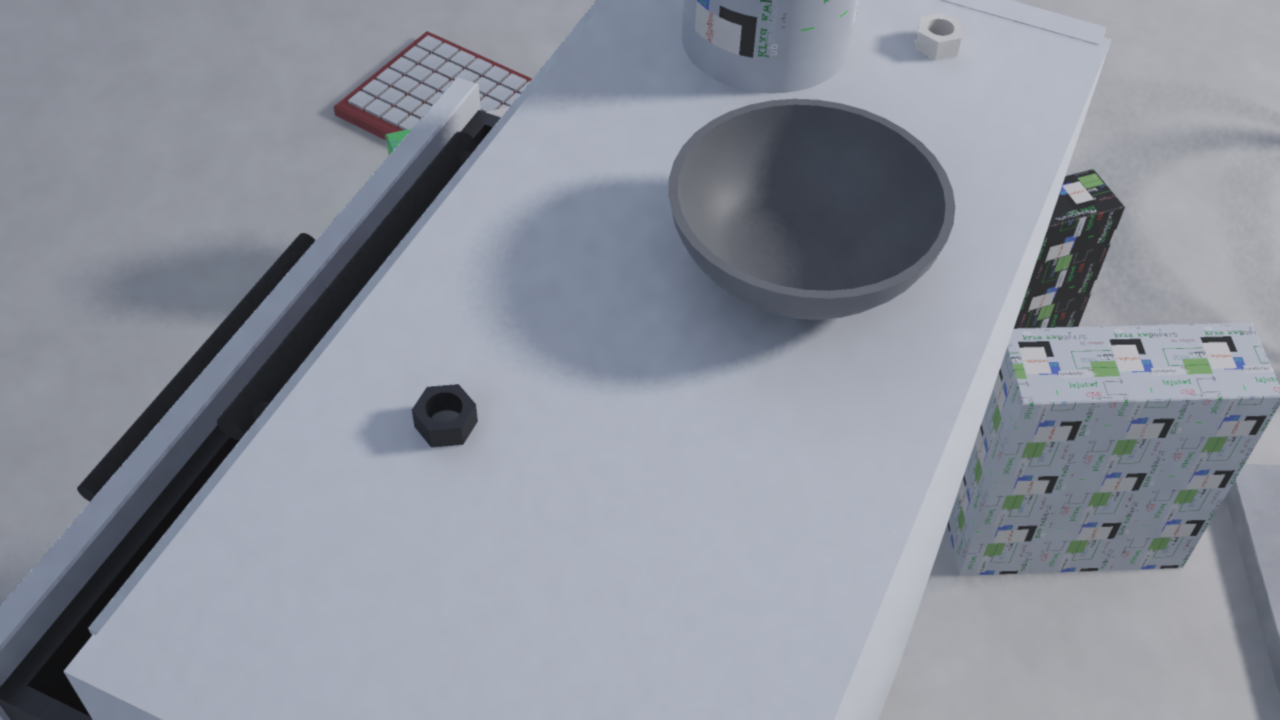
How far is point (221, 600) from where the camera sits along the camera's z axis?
0.379m

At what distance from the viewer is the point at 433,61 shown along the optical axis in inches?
50.66

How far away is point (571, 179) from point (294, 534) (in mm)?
160

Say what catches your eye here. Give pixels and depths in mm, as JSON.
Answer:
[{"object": "nut", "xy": [444, 402], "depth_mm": 418}, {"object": "bowl", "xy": [810, 207], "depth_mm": 473}]

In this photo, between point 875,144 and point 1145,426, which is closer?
point 875,144

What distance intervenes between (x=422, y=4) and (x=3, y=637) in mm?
975

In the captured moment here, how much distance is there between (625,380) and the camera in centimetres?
43.0

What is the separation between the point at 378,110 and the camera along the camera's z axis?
1.242 m

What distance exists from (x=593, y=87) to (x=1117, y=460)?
19.76 inches

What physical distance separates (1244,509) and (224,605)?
809 mm

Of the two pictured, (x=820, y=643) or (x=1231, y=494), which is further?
(x=1231, y=494)

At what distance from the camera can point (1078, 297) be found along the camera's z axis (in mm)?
1043

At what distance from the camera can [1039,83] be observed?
523 millimetres

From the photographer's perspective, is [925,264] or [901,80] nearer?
[925,264]

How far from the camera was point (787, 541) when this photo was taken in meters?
0.395

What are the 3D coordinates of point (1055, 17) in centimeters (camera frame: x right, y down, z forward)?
(15.9, -13.1, 54.8)

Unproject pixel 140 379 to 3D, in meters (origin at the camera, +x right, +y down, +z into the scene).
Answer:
(-0.372, 0.015, 1.068)

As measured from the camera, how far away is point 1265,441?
41.52 inches
